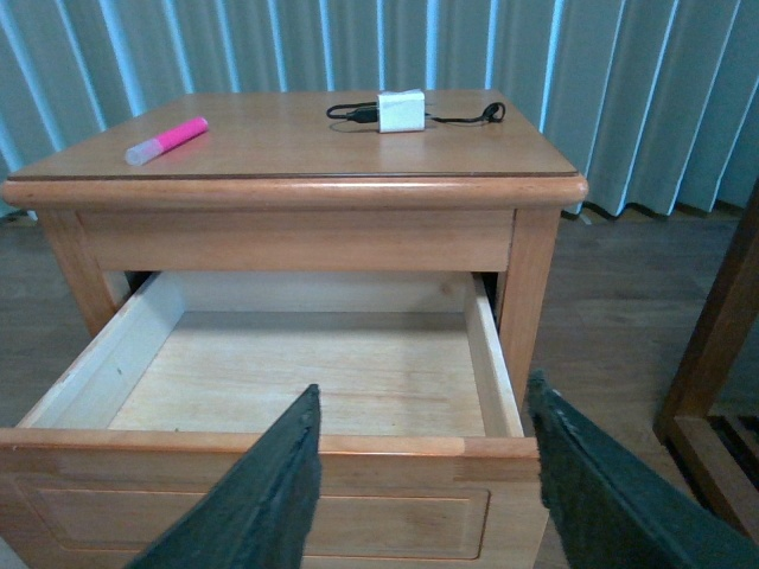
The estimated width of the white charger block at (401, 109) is 46 mm.
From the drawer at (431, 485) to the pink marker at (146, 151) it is 357 mm.
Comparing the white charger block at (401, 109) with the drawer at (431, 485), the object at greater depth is the white charger block.
